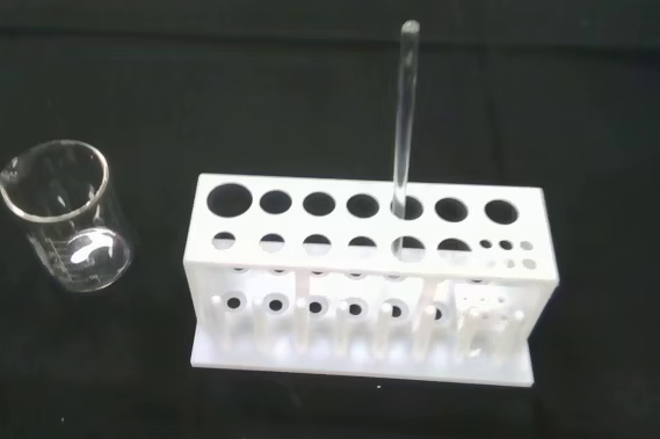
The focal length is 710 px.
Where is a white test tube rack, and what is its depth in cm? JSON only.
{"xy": [370, 273], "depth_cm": 43.3}
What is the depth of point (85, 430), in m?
0.463
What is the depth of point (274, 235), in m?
0.456
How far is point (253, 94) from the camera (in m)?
0.650
